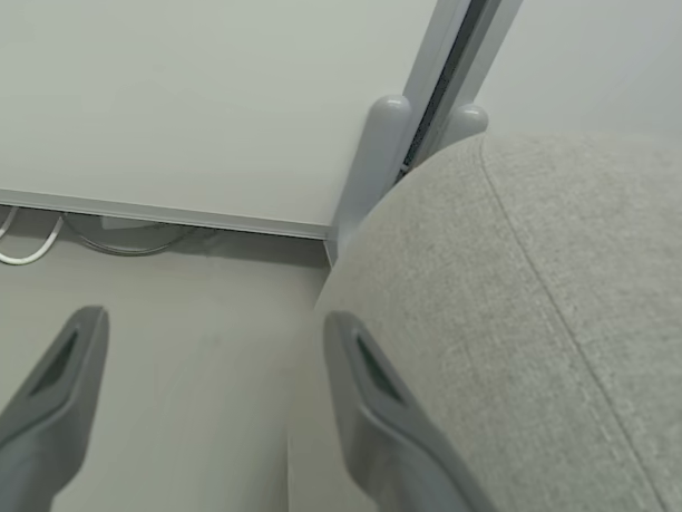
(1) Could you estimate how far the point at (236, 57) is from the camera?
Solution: 50.4 cm
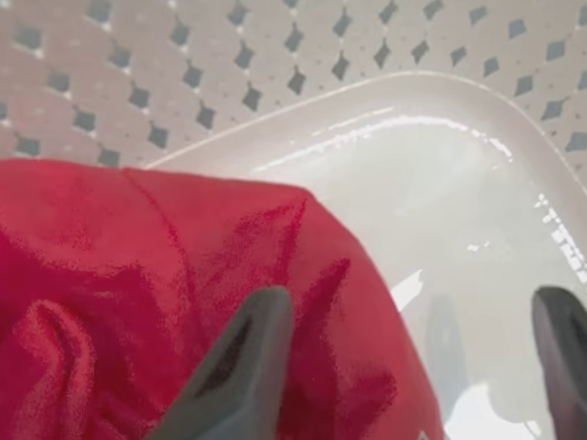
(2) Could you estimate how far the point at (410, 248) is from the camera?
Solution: 17.8 cm
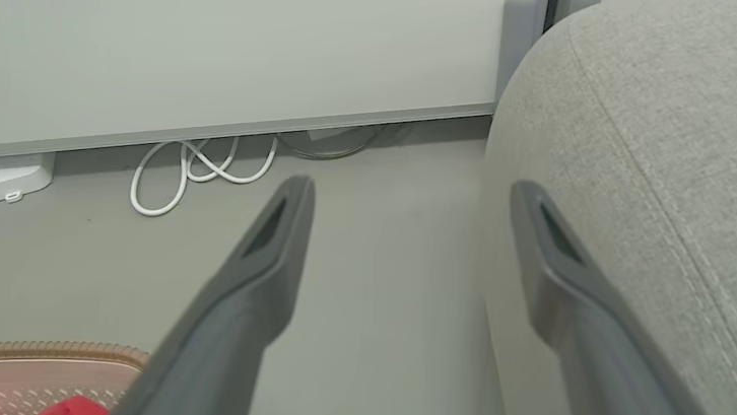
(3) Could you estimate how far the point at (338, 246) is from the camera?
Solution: 63.0 cm
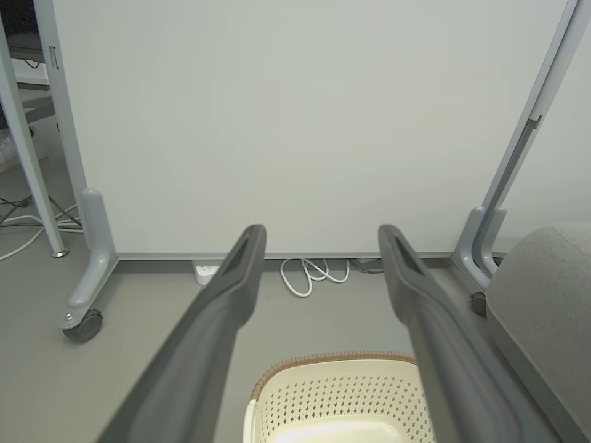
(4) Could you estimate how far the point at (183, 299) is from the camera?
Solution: 75.2 cm
